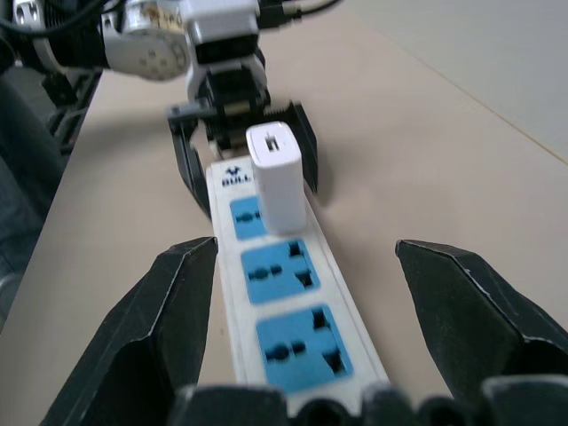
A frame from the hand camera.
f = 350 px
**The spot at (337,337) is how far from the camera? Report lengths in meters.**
Approximately 0.136 m.

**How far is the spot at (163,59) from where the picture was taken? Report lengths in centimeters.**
Approximately 29.6 cm.

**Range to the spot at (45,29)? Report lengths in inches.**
Approximately 10.1 in.

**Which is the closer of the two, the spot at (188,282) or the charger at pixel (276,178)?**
The spot at (188,282).

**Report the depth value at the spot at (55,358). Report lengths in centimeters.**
Approximately 17.3 cm.

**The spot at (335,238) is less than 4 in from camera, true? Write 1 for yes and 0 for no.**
0

